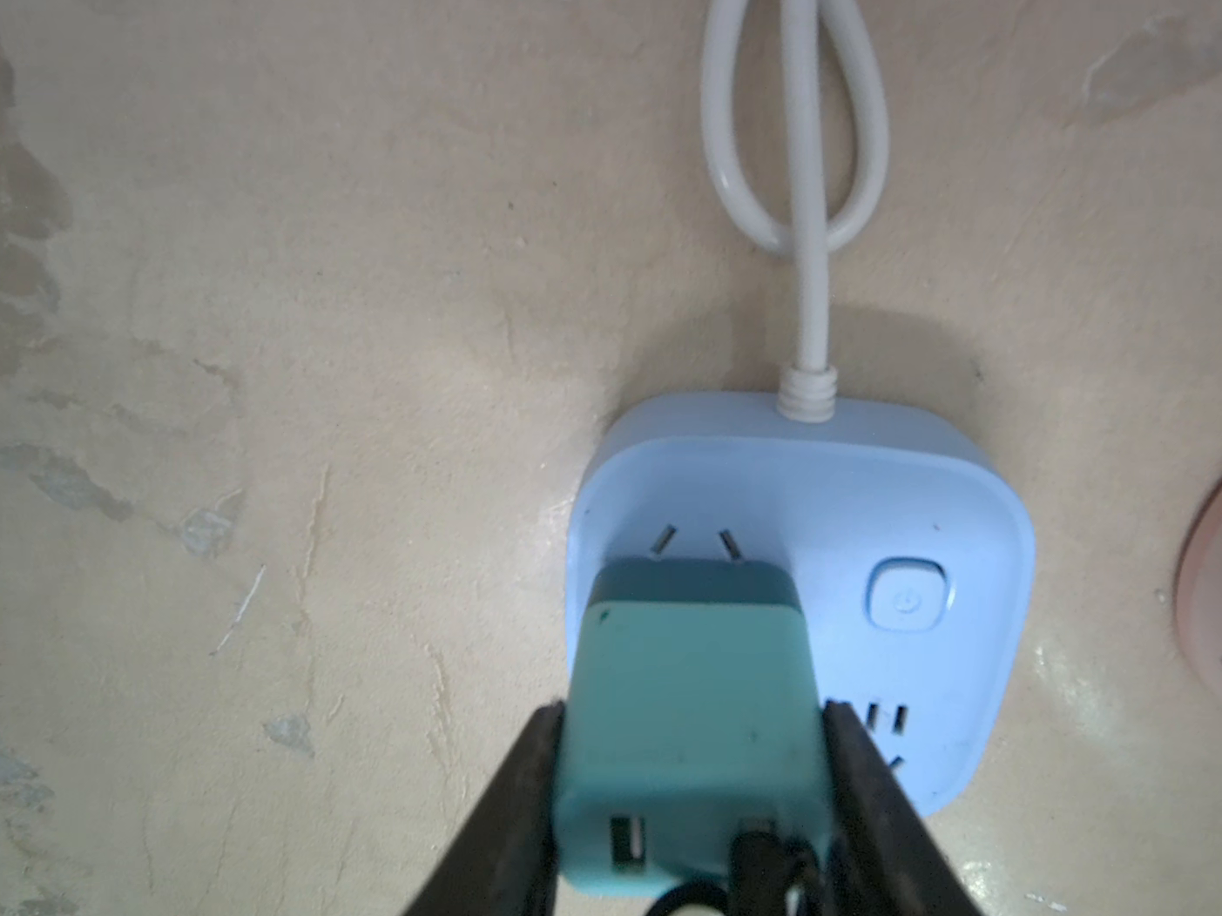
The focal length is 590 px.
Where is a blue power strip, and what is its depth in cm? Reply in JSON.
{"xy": [933, 514], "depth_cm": 11.5}
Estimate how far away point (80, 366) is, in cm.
15.0
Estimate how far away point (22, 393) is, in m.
0.15
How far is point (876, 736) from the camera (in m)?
0.13
